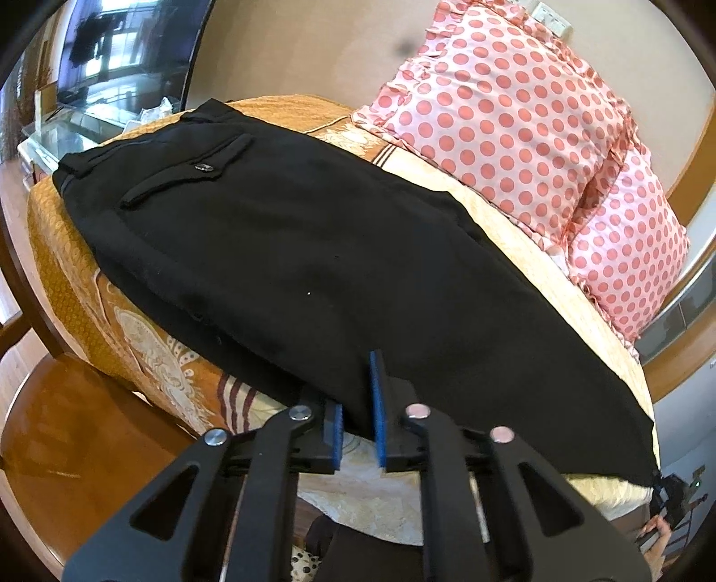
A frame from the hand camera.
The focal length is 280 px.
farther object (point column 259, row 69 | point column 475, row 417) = point column 259, row 69
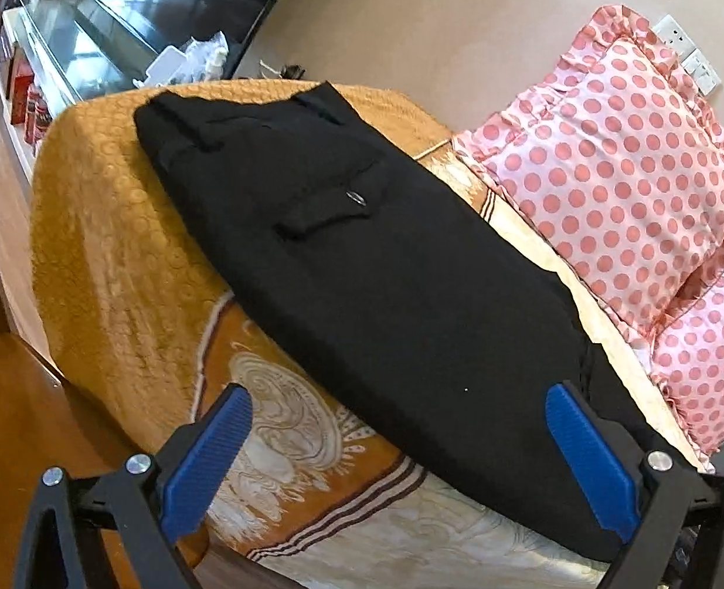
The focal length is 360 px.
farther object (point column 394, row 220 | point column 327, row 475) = point column 394, row 220
